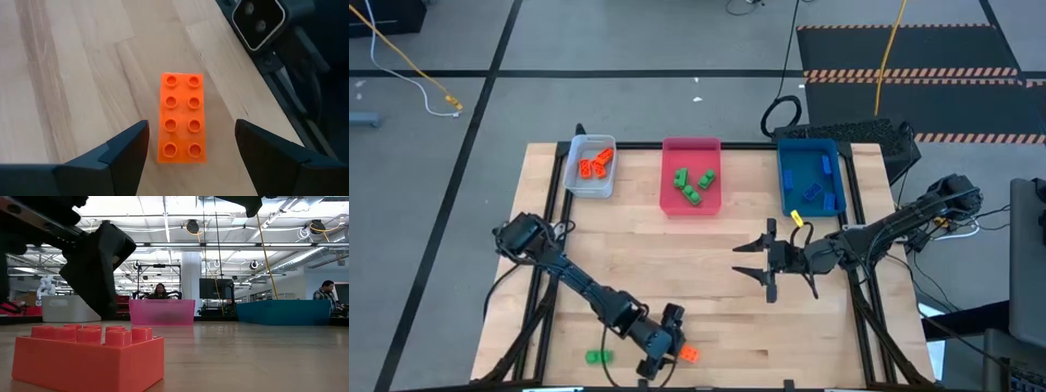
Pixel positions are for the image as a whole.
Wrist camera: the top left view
<question>Does the orange eight-stud block seen at (183, 118) measure less than 2 cm from side to side?
(A) No
(B) Yes</question>
<answer>A</answer>
<question>Looking at this picture, how long is the orange eight-stud block seen at (183, 118)?
(A) 6.2 cm
(B) 4.0 cm</question>
<answer>A</answer>
<question>Depth of the orange eight-stud block seen at (183, 118) from the viewer?
(A) 8.5 cm
(B) 12.1 cm</question>
<answer>B</answer>
